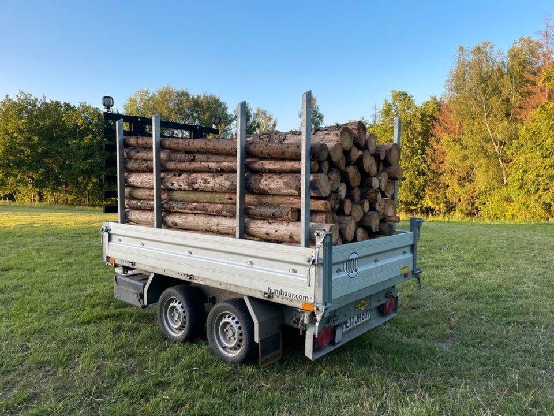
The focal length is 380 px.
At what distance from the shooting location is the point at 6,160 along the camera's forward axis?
38250 millimetres

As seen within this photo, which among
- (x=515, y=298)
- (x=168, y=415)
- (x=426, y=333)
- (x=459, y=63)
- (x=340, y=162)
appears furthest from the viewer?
(x=459, y=63)

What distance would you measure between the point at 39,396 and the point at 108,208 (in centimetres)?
278

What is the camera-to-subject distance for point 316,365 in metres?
3.85

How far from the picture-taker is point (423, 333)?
15.4ft

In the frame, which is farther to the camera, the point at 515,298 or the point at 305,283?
the point at 515,298

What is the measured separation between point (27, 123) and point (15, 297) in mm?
40540

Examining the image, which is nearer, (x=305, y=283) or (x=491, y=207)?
(x=305, y=283)

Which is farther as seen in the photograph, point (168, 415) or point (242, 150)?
point (242, 150)

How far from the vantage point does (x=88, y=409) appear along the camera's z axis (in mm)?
3080

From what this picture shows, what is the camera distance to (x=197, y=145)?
14.4 feet

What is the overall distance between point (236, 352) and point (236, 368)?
17 cm

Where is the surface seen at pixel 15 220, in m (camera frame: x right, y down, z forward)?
(-11.51, 0.55, 16.59)

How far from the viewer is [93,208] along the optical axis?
3127 cm

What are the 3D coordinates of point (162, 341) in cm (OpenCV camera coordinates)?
(-133, 155, 438)

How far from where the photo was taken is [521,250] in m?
10.2

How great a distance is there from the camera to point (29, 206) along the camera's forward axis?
3084 centimetres

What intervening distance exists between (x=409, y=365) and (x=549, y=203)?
2755 cm

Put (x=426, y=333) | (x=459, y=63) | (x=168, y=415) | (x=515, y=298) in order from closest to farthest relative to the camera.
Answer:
1. (x=168, y=415)
2. (x=426, y=333)
3. (x=515, y=298)
4. (x=459, y=63)

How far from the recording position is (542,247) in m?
10.8

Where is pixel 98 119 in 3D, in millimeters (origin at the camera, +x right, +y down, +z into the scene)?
(-18777, -9313, 39594)

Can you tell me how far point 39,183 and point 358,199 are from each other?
42884 mm

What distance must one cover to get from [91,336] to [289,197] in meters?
2.92
